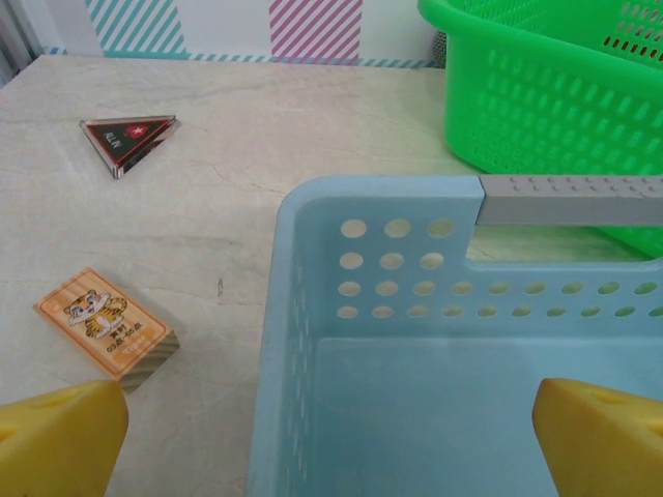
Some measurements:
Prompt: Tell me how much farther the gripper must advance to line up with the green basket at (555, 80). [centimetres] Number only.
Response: 12.9

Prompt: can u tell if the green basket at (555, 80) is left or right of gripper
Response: right

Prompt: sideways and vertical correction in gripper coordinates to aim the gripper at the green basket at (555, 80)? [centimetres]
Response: right: 10.4, then up: 6.1

